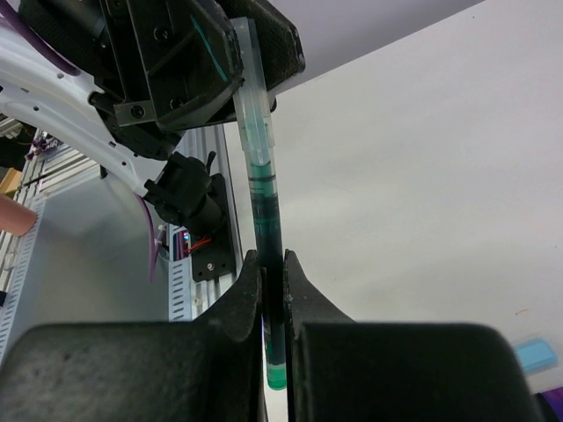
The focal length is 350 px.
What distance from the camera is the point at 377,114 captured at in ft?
1.89

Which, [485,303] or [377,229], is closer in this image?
[485,303]

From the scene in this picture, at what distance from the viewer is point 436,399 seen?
0.03m

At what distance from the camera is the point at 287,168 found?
587 mm

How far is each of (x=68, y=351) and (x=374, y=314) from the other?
41.9cm

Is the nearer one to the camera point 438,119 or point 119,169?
point 119,169

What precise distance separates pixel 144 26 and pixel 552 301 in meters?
0.44

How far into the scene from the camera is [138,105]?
16.0 cm

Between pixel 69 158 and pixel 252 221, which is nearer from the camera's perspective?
pixel 252 221

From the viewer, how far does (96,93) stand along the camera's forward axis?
0.943 feet

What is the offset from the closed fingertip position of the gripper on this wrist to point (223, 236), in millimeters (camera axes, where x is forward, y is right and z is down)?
(397, -88, 18)

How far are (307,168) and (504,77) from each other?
331 millimetres

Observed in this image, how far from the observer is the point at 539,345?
0.33 metres

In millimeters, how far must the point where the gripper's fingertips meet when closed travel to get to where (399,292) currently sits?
315

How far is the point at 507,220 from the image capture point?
41.4 cm

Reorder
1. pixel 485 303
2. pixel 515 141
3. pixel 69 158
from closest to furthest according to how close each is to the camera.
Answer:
pixel 485 303
pixel 515 141
pixel 69 158

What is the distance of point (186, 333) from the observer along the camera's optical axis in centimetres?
3.4

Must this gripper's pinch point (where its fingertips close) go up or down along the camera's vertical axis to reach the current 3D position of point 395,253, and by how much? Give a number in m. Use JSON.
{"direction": "down", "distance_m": 0.033}

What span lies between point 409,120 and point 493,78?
5.51 inches

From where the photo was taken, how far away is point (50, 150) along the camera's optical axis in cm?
92.7

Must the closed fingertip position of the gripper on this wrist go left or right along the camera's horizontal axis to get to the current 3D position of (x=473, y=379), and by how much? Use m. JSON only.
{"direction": "right", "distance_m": 0.020}

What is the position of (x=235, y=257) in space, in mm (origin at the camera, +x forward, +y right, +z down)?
(525, -68, 69)

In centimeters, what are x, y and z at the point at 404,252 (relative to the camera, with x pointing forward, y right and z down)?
(43.9, 15.9, 5.2)

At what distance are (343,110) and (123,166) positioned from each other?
378 mm

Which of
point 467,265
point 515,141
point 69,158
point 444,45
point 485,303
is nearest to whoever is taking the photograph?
point 485,303

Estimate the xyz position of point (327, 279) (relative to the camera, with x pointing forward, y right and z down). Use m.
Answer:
(0.460, 0.064, 0.090)
